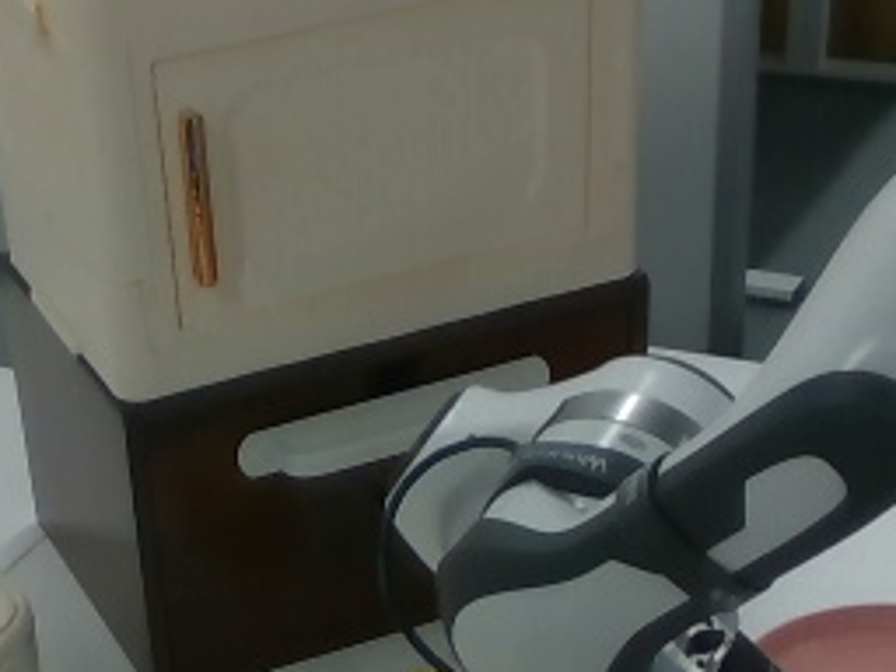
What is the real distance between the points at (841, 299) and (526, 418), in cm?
22.2
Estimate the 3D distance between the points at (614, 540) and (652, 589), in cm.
2.6
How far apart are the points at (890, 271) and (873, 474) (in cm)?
7.3
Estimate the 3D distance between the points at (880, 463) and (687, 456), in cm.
7.7
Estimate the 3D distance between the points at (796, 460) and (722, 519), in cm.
4.2
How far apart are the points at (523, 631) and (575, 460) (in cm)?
8.4
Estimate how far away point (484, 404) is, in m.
1.002
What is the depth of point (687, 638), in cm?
101.6
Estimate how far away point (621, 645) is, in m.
0.877
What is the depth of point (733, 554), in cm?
82.2
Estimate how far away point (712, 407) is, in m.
0.943
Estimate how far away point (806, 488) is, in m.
0.788
